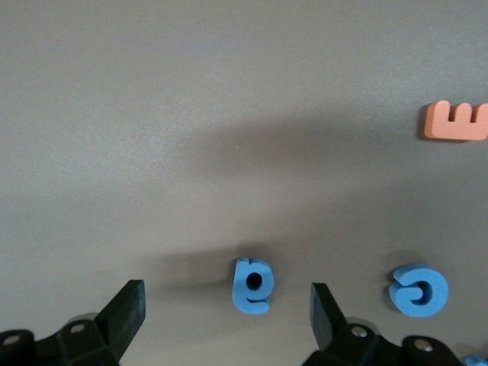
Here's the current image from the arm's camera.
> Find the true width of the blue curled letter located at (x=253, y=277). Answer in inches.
Approx. 0.9 inches
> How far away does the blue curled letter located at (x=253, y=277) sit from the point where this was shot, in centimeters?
Approx. 18.4 centimeters
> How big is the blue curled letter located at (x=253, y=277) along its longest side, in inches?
Approx. 1.3 inches
